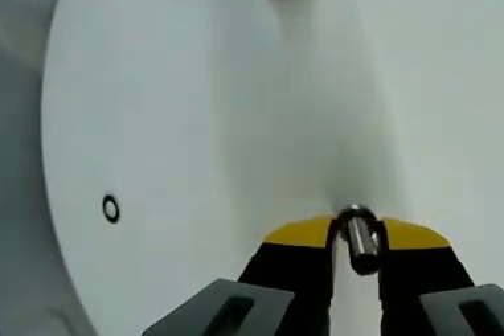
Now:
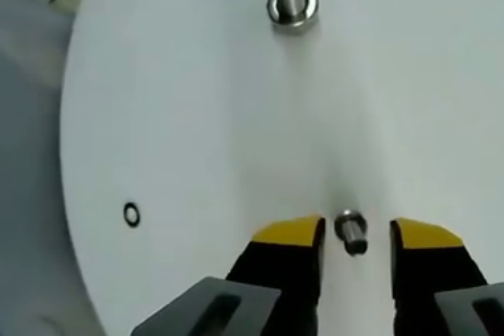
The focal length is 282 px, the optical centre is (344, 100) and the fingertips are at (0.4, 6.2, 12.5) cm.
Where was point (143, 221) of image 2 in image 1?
[123, 215]
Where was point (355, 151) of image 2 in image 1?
[362, 133]
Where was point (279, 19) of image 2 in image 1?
out of view
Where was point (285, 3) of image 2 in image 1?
out of view
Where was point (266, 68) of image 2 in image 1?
[260, 37]
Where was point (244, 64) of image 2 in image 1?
[232, 31]
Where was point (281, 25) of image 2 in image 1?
out of view
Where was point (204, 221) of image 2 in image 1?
[189, 216]
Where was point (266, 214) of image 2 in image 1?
[263, 209]
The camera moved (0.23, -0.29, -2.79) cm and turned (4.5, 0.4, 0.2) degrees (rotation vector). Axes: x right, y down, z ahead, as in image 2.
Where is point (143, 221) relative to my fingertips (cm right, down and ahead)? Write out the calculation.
Match in image 1: (123, 215)
Lens distortion: too large to triangulate
Estimated depth ≈ 14.9 cm
Right of the camera ≈ -14.4 cm
Down from the camera ≈ 8.6 cm
Offset = (right, down, depth) − fingertips = (-14.4, 8.6, 14.9) − (0.4, 6.2, 12.5) = (-14.8, 2.4, 2.4) cm
Would closing now pinch that exact spot? no
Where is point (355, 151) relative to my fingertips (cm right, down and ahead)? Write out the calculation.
Match in image 1: (362, 133)
Lens distortion: small
Without the rotation = (362, 133) rotated by (-4.5, -0.4, -0.2) degrees = (360, 156)
Shift in x = 360 − 355 = 5 px, too small to triangulate
Estimated depth ≈ 17.1 cm
Right of the camera = (x − centre x) × depth ÷ focal length = (355 − 344) × 17.1 ÷ 282 = 0.7 cm
Down from the camera = (y − centre y) × depth ÷ focal length = (151 − 100) × 17.1 ÷ 282 = 3.1 cm
Offset = (right, down, depth) − fingertips = (0.7, 3.1, 17.1) − (0.4, 6.2, 12.5) = (0.3, -3.1, 4.6) cm
Would closing now pinch that exact spot? no
